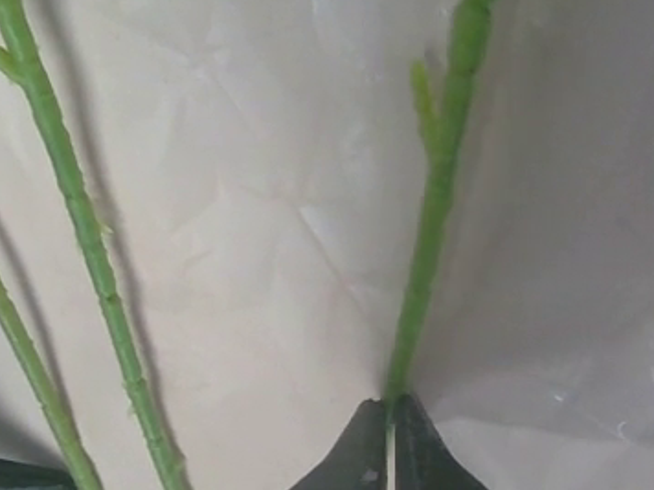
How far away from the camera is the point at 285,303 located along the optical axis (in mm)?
178

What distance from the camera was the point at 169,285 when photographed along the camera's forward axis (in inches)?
7.66

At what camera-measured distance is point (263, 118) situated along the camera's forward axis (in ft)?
0.518

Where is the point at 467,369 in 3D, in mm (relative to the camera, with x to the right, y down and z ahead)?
(33, 29, 161)

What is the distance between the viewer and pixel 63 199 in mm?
197

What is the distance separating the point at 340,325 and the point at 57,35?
0.091 metres

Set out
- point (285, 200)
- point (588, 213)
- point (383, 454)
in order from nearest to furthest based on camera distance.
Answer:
point (383, 454) → point (588, 213) → point (285, 200)

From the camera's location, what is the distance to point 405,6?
0.433ft

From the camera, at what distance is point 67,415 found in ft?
0.794

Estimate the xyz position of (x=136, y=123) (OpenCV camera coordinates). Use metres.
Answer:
(-0.043, -0.027, 0.175)

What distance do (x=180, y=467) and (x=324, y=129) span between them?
132 millimetres

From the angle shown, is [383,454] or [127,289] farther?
[127,289]

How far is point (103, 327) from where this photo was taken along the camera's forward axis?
215mm

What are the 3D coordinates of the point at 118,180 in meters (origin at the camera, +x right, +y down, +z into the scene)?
(-0.050, -0.015, 0.186)

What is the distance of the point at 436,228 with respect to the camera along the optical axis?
148 millimetres

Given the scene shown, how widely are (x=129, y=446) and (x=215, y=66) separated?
0.453ft

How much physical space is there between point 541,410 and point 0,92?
15.1cm

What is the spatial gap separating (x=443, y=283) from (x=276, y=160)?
0.148 ft

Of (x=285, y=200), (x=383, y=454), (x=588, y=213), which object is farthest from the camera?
(x=285, y=200)

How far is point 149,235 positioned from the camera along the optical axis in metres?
0.190

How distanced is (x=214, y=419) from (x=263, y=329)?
0.142 ft

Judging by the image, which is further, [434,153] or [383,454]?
[434,153]
